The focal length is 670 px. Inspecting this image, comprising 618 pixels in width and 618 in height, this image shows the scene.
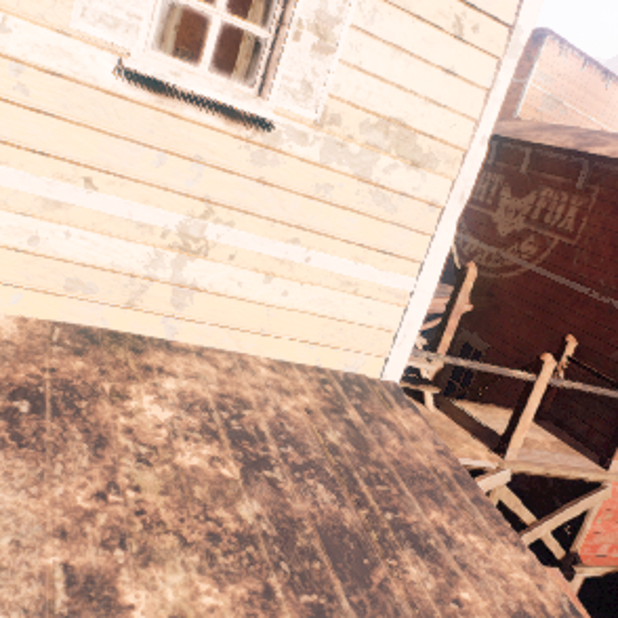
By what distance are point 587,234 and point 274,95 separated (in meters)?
8.51

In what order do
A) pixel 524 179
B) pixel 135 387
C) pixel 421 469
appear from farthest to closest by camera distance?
1. pixel 524 179
2. pixel 421 469
3. pixel 135 387

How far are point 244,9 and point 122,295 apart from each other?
3867mm

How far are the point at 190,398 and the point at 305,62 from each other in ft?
7.02

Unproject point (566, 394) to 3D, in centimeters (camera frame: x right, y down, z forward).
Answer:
(428, 142, 1077)

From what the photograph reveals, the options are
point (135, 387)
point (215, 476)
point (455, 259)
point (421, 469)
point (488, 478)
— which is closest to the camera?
point (215, 476)

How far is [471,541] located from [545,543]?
4.68 meters

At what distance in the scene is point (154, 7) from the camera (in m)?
3.83

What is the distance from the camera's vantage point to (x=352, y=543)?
319 cm

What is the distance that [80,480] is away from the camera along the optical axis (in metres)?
2.97

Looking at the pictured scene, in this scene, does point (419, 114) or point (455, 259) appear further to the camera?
point (455, 259)

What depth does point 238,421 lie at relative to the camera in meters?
3.87

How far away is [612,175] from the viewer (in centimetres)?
1091

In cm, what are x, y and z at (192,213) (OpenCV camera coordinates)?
(-71, -58, 430)

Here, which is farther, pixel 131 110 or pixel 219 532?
pixel 131 110

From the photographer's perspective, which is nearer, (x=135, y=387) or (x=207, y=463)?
(x=207, y=463)

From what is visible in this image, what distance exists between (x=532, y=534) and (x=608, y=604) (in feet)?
17.7

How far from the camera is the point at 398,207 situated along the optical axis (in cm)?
478

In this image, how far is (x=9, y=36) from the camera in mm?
3682

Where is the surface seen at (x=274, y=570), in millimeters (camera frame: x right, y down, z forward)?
(-140, 1125, 2840)

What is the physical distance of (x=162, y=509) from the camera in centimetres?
296

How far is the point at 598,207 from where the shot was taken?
11.0m

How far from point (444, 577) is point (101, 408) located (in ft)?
6.31
